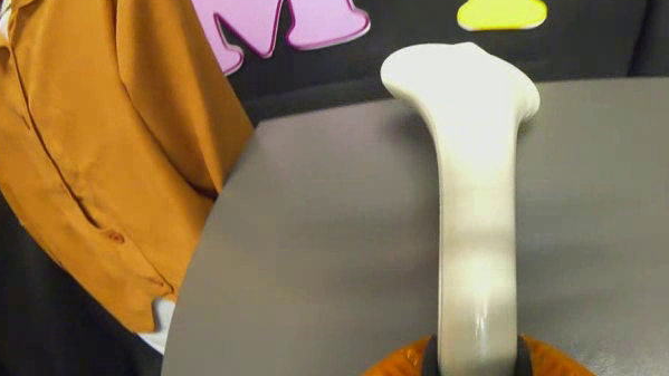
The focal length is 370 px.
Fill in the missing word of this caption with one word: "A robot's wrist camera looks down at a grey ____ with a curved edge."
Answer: Table
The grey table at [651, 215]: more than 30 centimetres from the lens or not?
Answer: nope
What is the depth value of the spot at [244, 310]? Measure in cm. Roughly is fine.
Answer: 22 centimetres
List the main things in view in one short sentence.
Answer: There is a grey surface with a curved edge, a long white object with a flared end, orange parts at the bottom edge, someone in an orange-brown shirt, and pink and yellow shapes on a black background.
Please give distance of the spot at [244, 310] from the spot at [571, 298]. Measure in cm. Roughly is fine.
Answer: 20 centimetres
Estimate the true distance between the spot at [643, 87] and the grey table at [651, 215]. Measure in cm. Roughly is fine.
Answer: 20 centimetres
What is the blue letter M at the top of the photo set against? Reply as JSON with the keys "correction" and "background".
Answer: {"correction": "The letter M is pinkish-purple, not blue.", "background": "black"}
